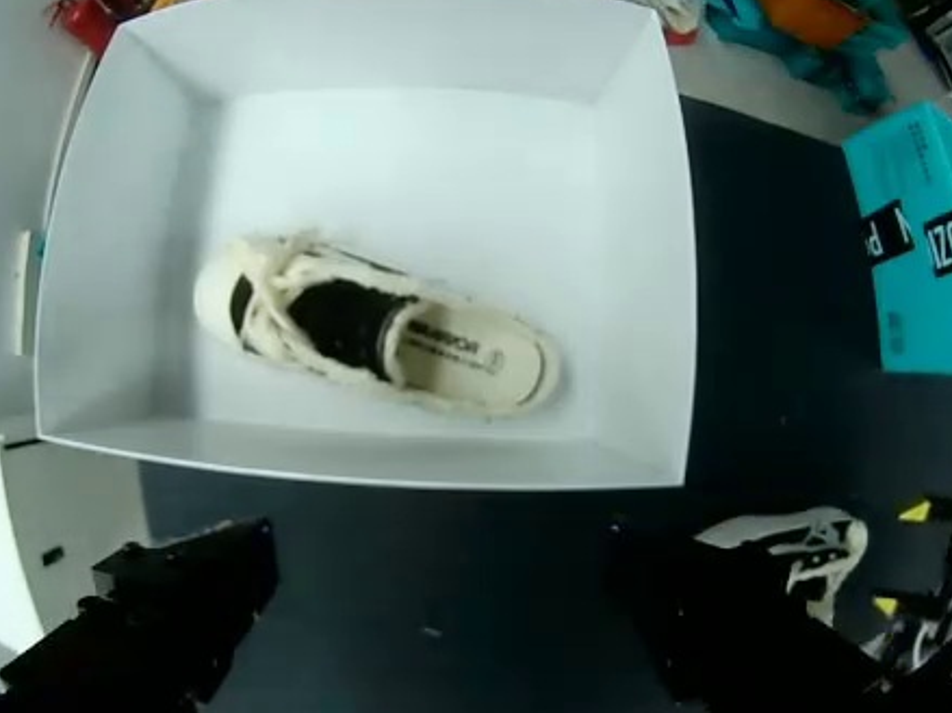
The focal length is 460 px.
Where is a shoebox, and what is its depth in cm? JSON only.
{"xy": [476, 133], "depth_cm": 33.9}
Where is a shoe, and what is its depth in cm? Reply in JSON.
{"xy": [302, 302], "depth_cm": 27.8}
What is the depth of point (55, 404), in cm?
21.8
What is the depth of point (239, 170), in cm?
33.7
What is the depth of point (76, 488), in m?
0.50
